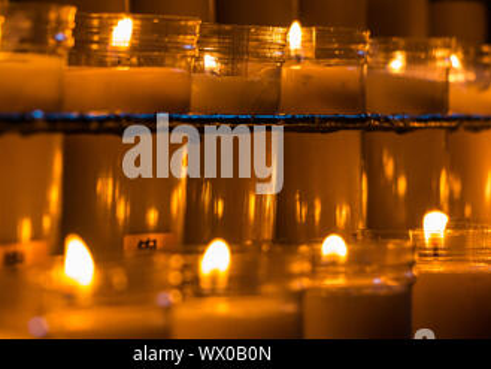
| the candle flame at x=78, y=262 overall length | 1 inch |
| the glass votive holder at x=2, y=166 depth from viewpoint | 24 inches |
